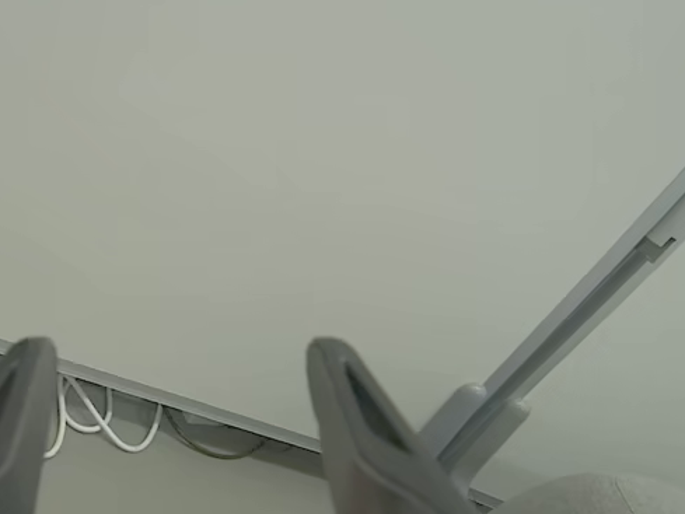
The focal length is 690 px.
From where this photo was taken, how far away is the spot at (517, 38)? Round it. -> 67 centimeters
How far does the camera sit from the spot at (156, 383)? Round it. -> 78 centimeters
I want the one farther from the camera, the spot at (563, 482) or the spot at (25, 28). -> the spot at (563, 482)
